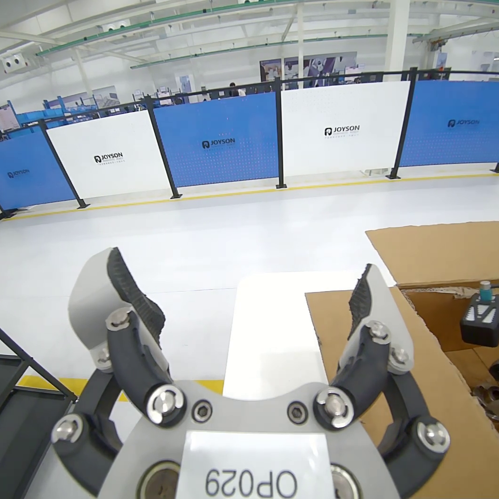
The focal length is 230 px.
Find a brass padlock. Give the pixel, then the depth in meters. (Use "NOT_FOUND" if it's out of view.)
NOT_FOUND
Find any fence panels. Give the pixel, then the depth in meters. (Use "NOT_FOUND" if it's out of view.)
(340, 133), 2.56 metres
